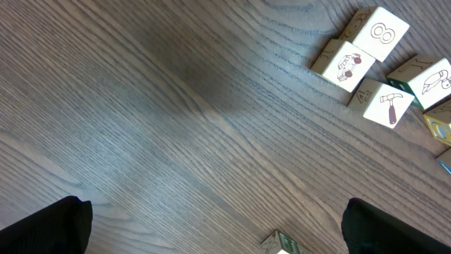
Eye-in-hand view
If the gripper is at the image centre, which way, right or left, must it move in the image to get away from the pale cube at (375, 30)?
Answer:
Left.
Does a band rising from the image's bottom edge touch the hammer cube at (381, 101) before it touches the pale cube at (375, 30)?
Answer:
Yes.
